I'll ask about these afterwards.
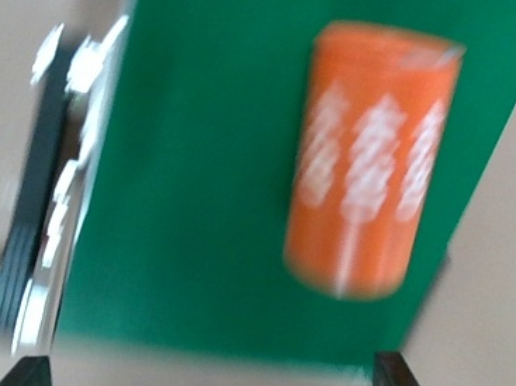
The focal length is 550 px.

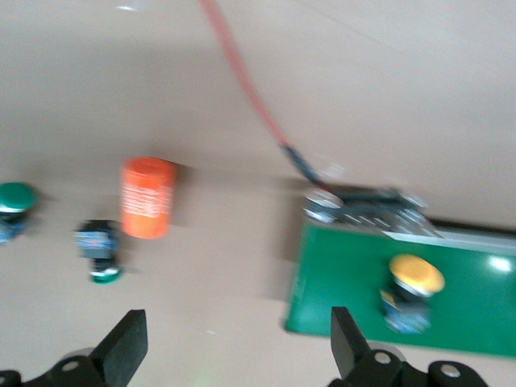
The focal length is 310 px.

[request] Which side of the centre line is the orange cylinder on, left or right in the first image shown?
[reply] right
